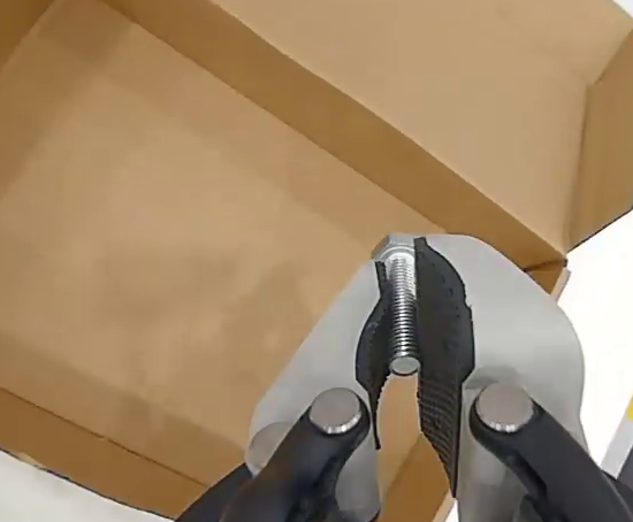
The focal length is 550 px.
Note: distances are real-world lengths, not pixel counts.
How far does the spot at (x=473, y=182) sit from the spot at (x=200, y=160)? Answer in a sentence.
Measured in 3D, the distance from the spot at (x=200, y=160) to the spot at (x=473, y=182) is 15.7 centimetres.
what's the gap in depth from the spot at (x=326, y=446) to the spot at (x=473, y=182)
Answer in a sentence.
Relative to the camera, the spot at (x=473, y=182) is deeper than the spot at (x=326, y=446) by 21.1 centimetres.
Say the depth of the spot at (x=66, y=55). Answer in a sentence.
The z-distance from the camera to the spot at (x=66, y=55) is 34.0 centimetres.
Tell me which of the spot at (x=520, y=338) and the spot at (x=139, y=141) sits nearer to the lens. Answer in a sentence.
Between the spot at (x=520, y=338) and the spot at (x=139, y=141), the lens is nearest to the spot at (x=520, y=338).
